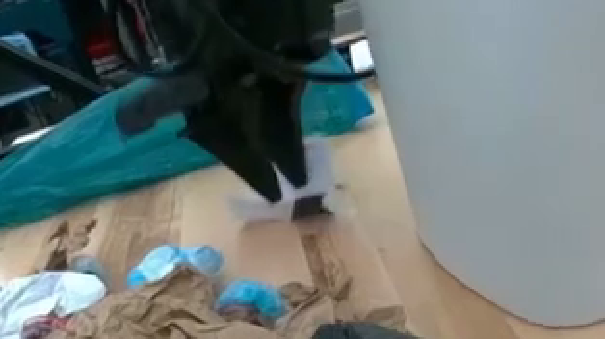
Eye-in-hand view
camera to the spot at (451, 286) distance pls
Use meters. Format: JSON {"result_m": 0.347}
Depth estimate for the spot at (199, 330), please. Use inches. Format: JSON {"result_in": 10.9}
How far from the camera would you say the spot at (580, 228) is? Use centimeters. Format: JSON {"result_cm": 25.9}
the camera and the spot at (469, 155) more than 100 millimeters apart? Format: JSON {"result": true}
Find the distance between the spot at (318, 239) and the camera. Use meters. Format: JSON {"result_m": 0.429}
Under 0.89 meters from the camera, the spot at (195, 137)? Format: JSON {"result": true}
